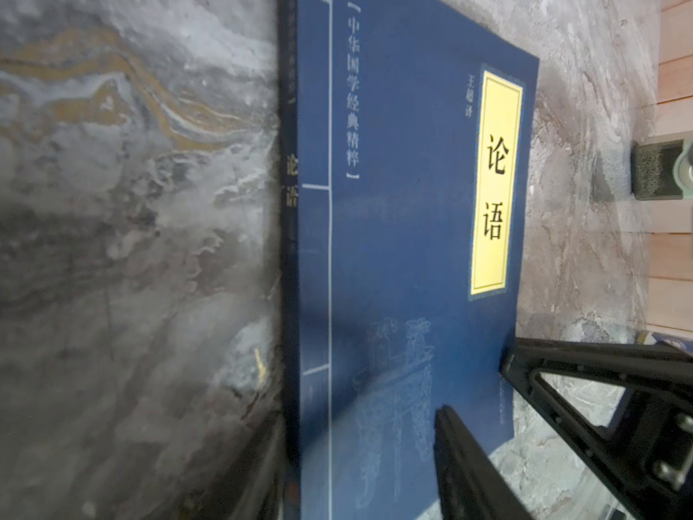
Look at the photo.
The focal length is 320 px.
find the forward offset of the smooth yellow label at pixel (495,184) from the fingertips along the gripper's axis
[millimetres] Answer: The smooth yellow label at pixel (495,184) is 81 mm ahead.
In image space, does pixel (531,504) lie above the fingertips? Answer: No.
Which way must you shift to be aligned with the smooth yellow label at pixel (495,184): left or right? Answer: Confirmed: right.
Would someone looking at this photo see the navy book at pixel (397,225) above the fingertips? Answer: Yes.
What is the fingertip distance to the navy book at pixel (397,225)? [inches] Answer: I'd put it at 2.3 in.
